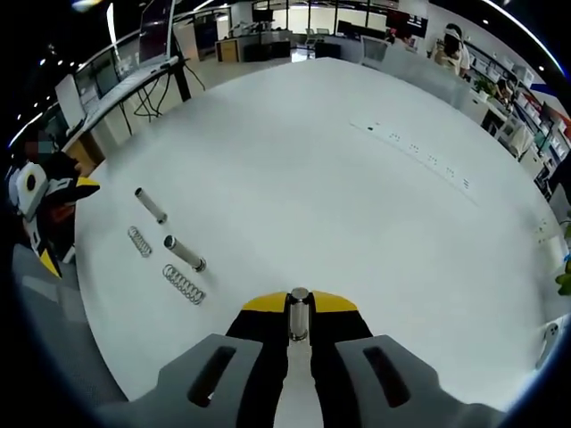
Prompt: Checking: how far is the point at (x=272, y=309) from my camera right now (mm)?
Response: 84 mm

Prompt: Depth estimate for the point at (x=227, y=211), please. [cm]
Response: 21.4 cm

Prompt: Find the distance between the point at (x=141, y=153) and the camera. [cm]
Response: 30.1 cm

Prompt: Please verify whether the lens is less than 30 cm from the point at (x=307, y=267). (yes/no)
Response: yes

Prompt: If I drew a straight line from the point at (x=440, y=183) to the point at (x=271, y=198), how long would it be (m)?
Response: 0.274 m

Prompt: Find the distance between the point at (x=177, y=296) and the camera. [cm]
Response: 15.5 cm

